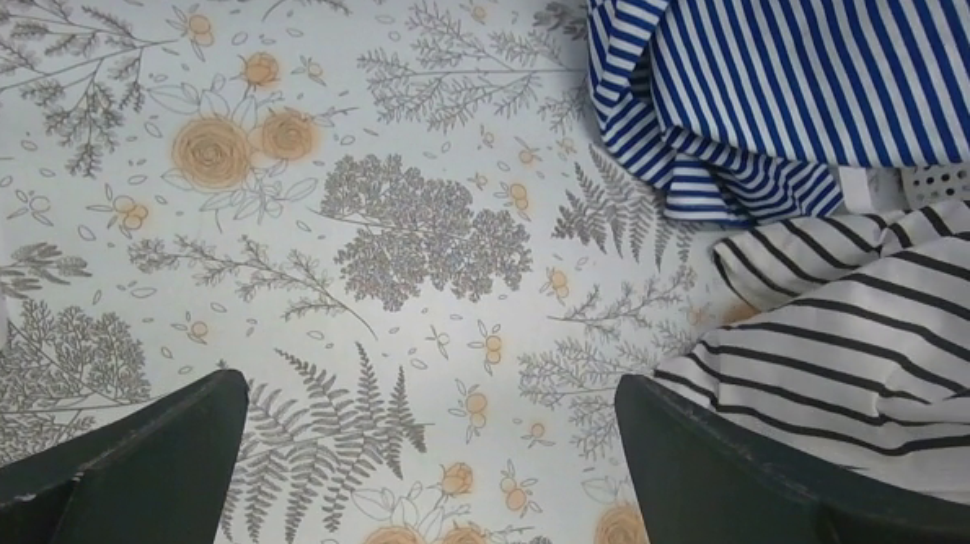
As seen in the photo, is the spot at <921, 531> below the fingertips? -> yes
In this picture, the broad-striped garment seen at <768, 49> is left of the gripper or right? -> right
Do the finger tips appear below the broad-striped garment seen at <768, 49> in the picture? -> yes
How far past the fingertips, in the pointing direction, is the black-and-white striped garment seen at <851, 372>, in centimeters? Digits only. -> 11
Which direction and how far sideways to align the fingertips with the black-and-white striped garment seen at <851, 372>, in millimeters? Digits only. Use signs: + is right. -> +225
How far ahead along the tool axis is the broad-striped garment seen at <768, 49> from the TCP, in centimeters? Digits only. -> 28
